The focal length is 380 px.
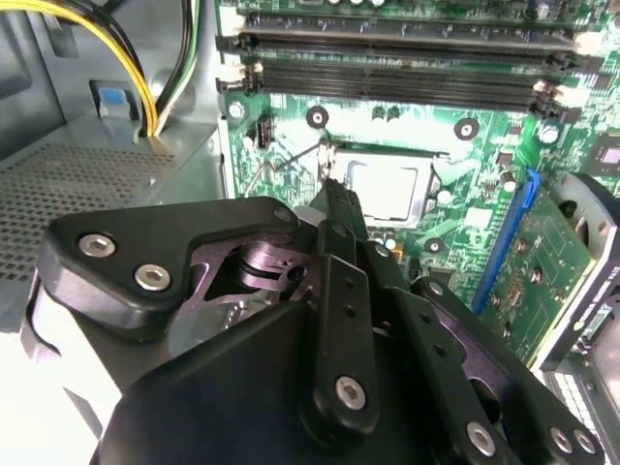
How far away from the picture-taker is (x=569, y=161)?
19.2 centimetres

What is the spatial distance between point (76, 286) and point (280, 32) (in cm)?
12.6

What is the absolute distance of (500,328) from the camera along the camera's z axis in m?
0.214

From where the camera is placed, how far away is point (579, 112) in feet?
0.529

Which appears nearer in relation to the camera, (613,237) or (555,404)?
(555,404)

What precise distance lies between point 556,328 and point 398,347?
11.7 centimetres

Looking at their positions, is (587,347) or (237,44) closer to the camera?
(237,44)

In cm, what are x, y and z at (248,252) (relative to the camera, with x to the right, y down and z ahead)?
(-1.7, 0.6, 11.1)

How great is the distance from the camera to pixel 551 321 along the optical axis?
164 mm

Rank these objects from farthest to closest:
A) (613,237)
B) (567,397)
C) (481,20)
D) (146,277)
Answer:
(567,397)
(481,20)
(613,237)
(146,277)

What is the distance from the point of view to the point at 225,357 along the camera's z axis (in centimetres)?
6.7

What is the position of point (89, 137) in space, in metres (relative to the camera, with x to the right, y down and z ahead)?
(-0.119, -0.051, 0.206)

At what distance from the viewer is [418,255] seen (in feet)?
0.800

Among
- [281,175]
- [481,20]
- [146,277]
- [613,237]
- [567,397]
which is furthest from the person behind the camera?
[567,397]

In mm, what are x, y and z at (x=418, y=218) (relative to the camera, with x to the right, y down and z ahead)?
(63, -7, 222)

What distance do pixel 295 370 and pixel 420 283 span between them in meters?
0.063

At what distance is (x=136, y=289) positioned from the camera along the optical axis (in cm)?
6.7

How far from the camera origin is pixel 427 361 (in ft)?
0.259

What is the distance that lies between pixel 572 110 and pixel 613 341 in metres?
0.175

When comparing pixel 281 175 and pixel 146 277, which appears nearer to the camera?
pixel 146 277

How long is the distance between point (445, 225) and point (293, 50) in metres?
0.129

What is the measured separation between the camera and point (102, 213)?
0.080m

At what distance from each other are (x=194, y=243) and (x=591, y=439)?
0.317 feet
